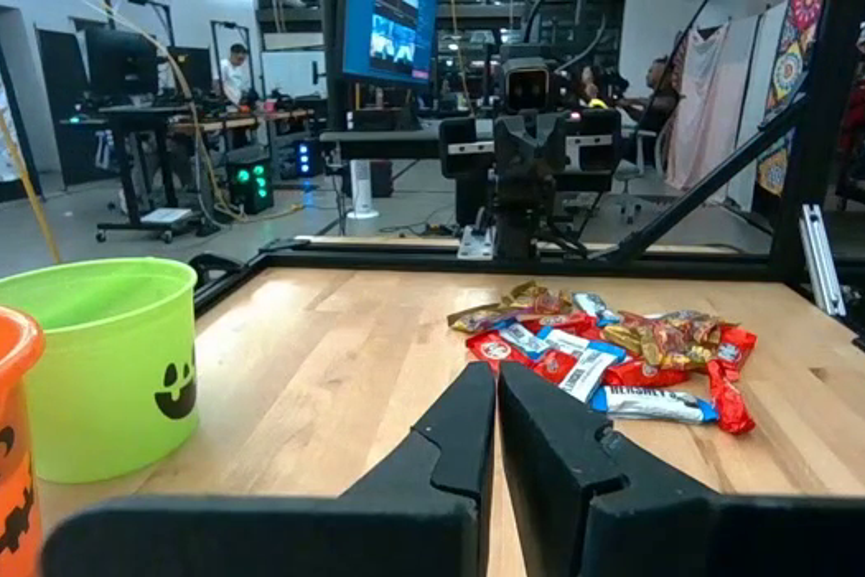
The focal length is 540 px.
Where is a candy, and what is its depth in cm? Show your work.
Location: (626, 403)
Edge pixels: (592, 400), (712, 408)
Size in the image = sqrt((712 - 592)^2 + (408 - 400)^2) = 120 px
Physical size: about 9.3 cm
Depth = focal length * physical size / size in the image = 540 * 9.3 / 120 = 41.9 cm
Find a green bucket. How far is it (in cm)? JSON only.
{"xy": [109, 384], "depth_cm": 32.7}
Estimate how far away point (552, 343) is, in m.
0.51
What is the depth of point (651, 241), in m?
0.71
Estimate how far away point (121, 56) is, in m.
3.47
